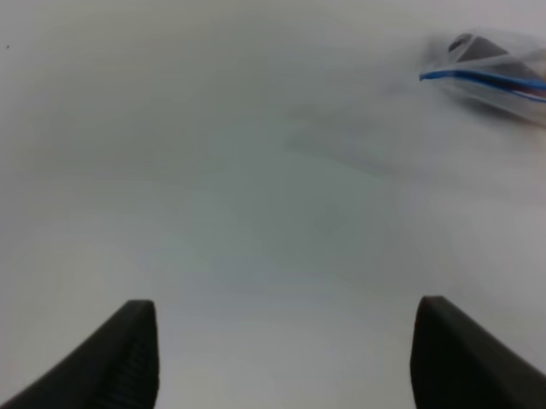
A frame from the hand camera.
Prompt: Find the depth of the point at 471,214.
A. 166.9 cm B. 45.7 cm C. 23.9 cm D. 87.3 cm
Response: B

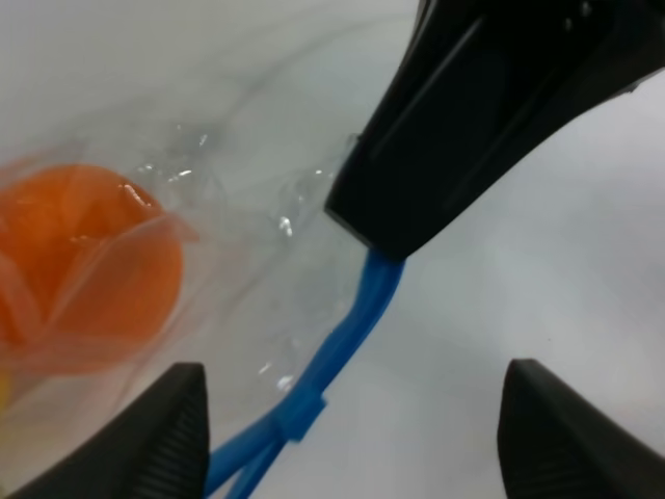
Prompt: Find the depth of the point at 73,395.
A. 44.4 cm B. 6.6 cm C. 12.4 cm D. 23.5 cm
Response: D

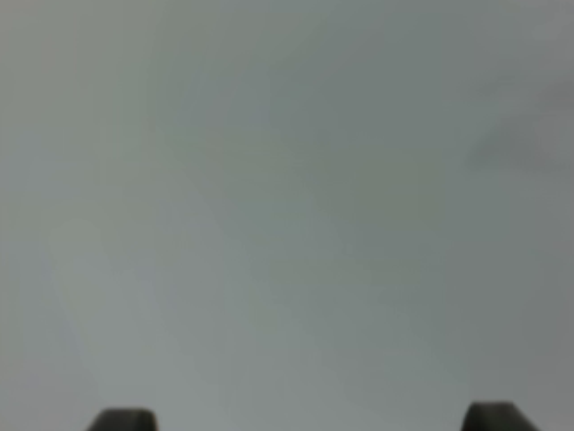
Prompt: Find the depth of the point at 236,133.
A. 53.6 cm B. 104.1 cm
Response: A

